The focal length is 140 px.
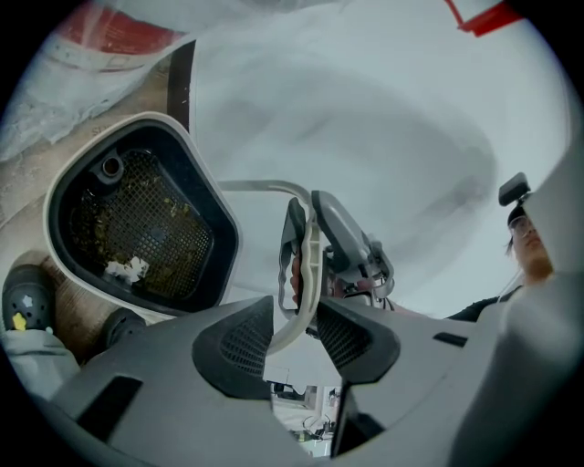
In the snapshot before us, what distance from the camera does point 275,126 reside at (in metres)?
0.235

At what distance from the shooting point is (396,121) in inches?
7.41

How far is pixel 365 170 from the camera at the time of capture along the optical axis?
254mm

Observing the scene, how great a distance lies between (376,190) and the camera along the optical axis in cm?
27.0

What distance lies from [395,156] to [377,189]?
8.1 centimetres

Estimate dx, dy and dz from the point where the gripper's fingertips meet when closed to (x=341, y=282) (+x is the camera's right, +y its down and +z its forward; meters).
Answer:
(0.054, 0.011, 0.056)

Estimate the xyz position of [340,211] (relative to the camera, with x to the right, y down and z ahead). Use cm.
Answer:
(4.3, -1.9, 12.0)

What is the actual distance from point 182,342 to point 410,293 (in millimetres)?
642

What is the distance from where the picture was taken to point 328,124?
220mm

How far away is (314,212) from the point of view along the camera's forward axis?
11.6cm

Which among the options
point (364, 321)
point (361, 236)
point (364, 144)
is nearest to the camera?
point (364, 321)

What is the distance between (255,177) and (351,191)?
220mm

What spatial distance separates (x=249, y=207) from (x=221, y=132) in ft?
0.636

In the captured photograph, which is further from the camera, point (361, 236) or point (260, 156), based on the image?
point (260, 156)

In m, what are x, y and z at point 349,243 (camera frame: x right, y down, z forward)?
(0.055, 0.011, 0.130)

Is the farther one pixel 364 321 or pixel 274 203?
pixel 274 203

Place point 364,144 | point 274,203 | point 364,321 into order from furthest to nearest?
point 274,203, point 364,144, point 364,321

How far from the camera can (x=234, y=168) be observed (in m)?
0.294

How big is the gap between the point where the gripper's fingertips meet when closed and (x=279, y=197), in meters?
0.249

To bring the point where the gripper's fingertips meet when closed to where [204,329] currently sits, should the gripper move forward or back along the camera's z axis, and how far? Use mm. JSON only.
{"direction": "back", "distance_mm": 63}

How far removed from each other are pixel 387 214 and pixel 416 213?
8.4 cm

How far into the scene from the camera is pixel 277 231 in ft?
1.192

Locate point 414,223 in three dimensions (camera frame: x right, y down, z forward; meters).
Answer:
(0.314, -0.025, 0.289)

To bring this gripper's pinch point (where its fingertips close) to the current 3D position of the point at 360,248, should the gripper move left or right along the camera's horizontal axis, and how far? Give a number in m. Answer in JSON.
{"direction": "right", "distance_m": 0.061}

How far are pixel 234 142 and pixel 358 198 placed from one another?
0.994 ft

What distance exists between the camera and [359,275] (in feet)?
0.508
